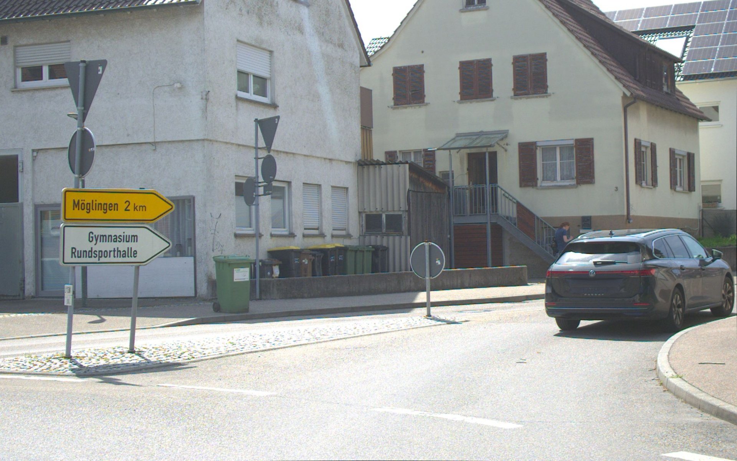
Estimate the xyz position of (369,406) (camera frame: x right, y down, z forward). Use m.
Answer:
(0.03, 1.60, 11.76)

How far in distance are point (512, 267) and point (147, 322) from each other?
36.9 ft

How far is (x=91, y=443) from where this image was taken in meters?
9.47

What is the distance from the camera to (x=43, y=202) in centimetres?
2933

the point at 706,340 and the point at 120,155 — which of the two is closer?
the point at 706,340

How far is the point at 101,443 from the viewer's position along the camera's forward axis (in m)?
9.48

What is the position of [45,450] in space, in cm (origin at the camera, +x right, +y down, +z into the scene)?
(-225, 156, 920)

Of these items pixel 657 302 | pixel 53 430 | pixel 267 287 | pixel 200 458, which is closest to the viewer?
pixel 200 458

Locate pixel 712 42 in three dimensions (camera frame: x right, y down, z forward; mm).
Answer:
(13106, -6867, 49723)

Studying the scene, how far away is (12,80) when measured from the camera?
1167 inches

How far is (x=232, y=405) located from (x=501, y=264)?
89.6 ft

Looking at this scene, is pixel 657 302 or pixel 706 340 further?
pixel 657 302

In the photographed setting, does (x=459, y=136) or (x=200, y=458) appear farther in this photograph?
(x=459, y=136)

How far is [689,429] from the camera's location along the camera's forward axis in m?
10.4

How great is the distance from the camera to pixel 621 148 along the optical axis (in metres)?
38.1

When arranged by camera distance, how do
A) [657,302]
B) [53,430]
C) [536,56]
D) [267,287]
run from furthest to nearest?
1. [536,56]
2. [267,287]
3. [657,302]
4. [53,430]

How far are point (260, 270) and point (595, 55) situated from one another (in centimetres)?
1730

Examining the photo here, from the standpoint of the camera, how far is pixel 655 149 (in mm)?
40236

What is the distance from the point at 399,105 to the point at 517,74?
4.04 m

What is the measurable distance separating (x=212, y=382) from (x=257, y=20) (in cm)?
1728

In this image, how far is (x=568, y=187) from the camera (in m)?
38.8

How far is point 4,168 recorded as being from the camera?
112 ft

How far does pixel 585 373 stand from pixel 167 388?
4470mm
